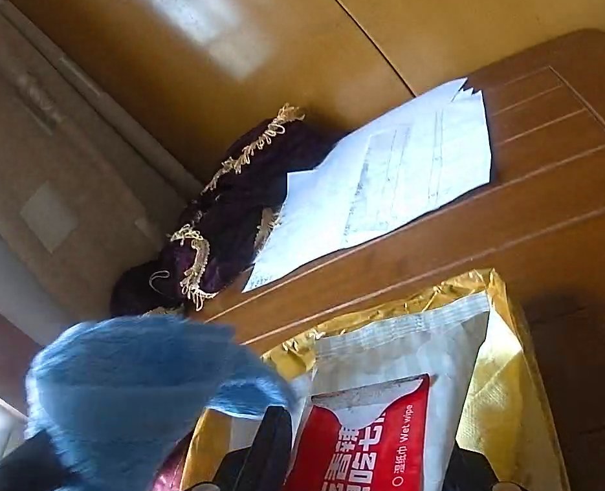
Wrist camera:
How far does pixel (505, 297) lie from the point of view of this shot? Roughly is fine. 0.15 m.
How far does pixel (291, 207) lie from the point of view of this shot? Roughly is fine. 0.52 m.
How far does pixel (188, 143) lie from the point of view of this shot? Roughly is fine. 0.69 m.
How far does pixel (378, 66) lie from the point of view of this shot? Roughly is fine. 0.52 m.
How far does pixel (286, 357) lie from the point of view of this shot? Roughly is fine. 0.22 m.
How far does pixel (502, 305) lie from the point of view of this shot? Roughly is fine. 0.15 m.
